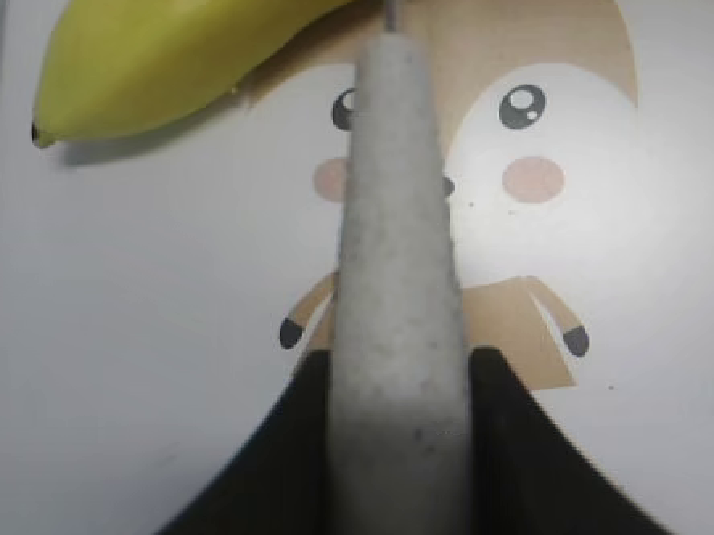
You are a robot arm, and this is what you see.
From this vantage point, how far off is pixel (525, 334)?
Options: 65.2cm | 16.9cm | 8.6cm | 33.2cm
16.9cm

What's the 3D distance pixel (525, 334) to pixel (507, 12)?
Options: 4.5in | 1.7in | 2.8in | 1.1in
2.8in

